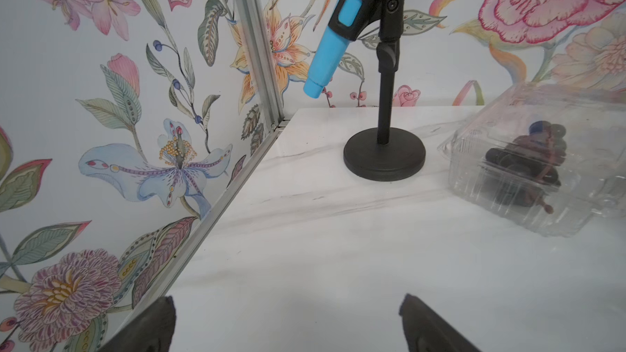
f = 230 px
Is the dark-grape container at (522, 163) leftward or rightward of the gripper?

Right.

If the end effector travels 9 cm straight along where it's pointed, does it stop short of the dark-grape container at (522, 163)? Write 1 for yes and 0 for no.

1

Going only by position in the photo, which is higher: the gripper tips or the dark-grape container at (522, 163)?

The dark-grape container at (522, 163).

